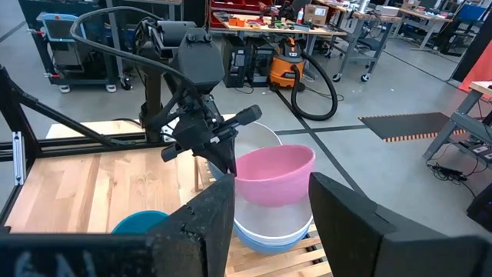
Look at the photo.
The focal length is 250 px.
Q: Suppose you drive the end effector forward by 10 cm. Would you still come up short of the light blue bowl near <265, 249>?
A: yes
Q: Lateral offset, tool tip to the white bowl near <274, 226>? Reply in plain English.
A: The off-center distance of the white bowl near <274, 226> from the gripper centerline is 3.7 cm to the right.
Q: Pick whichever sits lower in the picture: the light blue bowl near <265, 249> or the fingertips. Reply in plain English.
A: In the picture, the light blue bowl near <265, 249> appears lower than the fingertips.
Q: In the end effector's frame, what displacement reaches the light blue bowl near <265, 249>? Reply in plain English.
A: The hand-frame displacement from the fingertips to the light blue bowl near <265, 249> is 1.8 cm to the right, 24.2 cm down and 20.8 cm forward.
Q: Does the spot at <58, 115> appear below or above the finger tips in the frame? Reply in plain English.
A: In the frame, the spot at <58, 115> is above the finger tips.
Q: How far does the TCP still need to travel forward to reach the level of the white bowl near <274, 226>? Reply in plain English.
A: Looking down the gripper's axis, the fingertips are behind the white bowl near <274, 226> by 26.2 cm.
